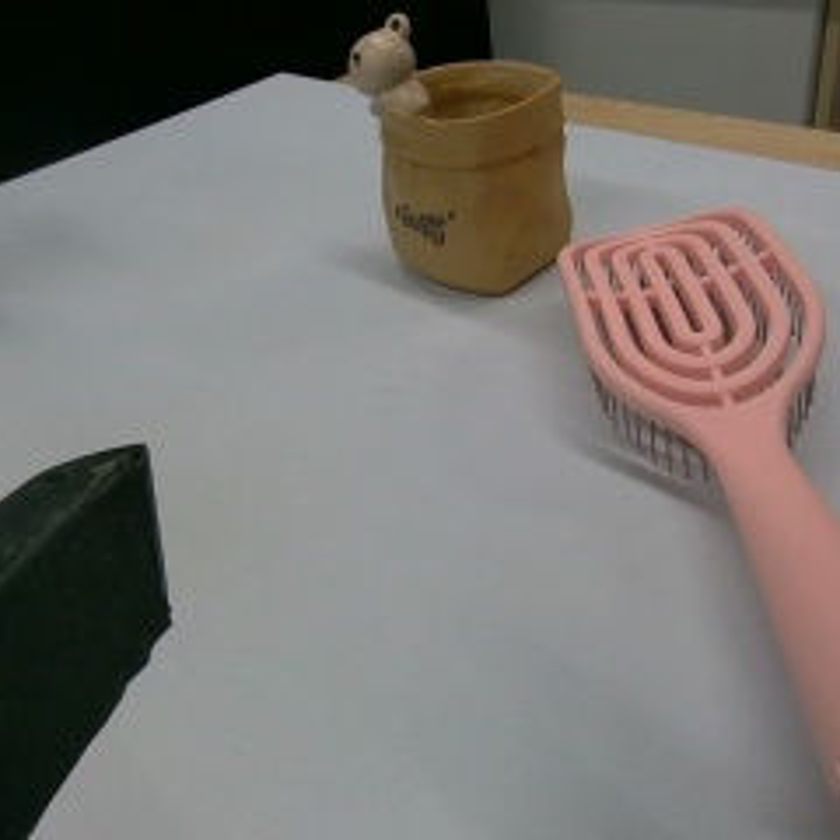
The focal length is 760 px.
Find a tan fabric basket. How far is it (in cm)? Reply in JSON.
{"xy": [474, 152], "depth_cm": 28.8}
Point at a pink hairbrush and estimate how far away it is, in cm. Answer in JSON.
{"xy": [694, 306], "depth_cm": 24.1}
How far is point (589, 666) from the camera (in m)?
0.186
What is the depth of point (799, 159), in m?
0.430
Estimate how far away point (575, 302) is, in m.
0.248
